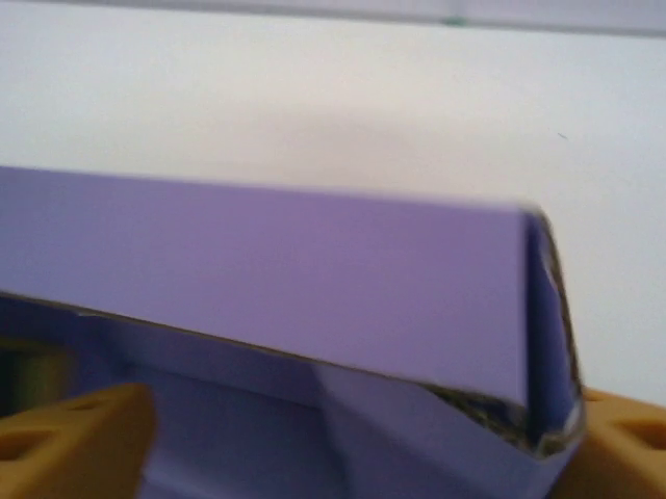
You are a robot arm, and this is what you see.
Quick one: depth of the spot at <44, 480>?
Approximately 2.5 inches
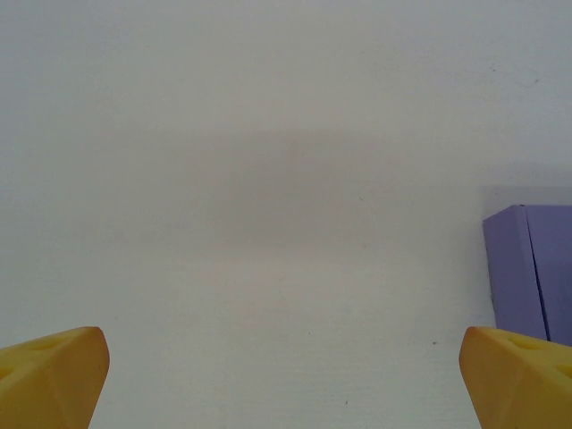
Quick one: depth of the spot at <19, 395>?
Approximately 2.5 inches
